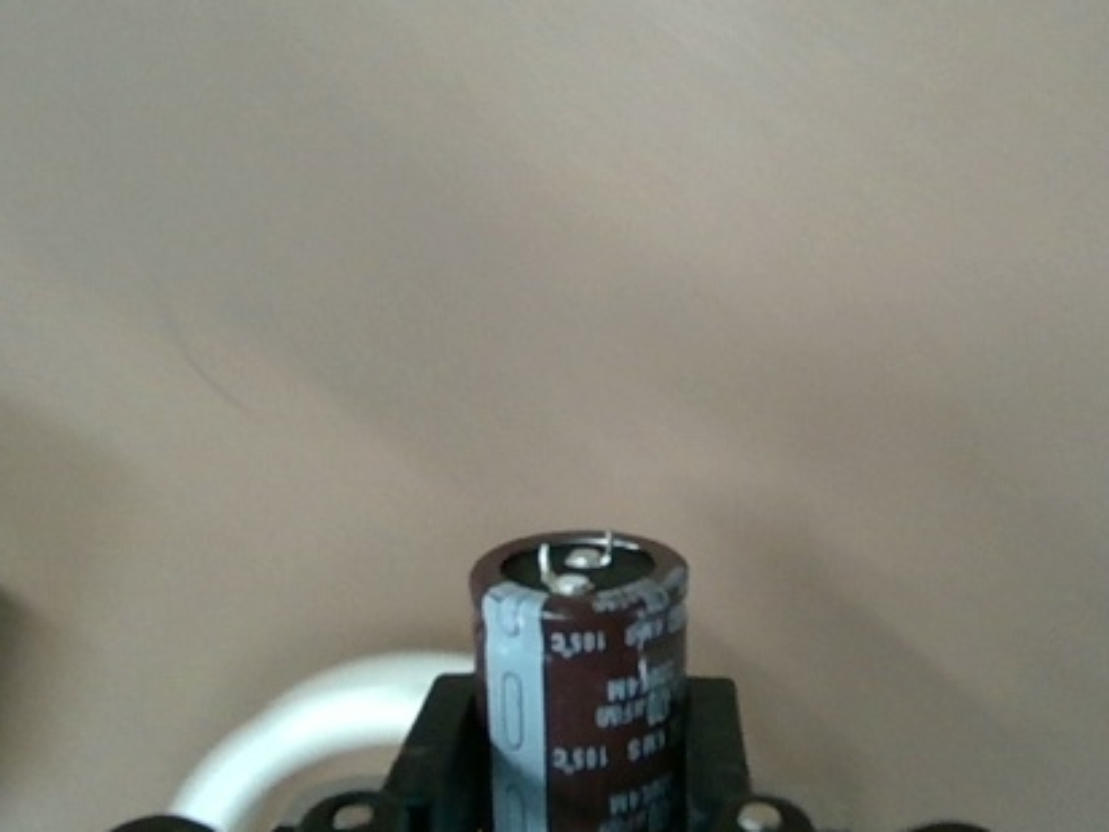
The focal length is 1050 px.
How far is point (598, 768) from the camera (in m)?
0.135
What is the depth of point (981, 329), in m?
0.223
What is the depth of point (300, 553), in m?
0.268
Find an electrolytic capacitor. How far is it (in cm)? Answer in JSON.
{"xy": [580, 717], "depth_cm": 13.3}
